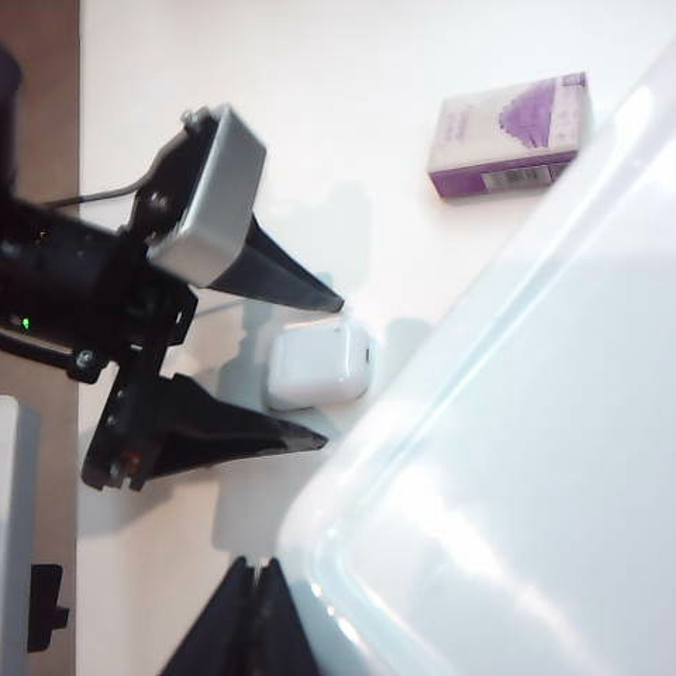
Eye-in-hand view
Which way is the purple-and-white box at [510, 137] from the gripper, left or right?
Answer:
right
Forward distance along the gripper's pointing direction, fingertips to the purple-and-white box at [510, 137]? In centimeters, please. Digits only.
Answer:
26.3
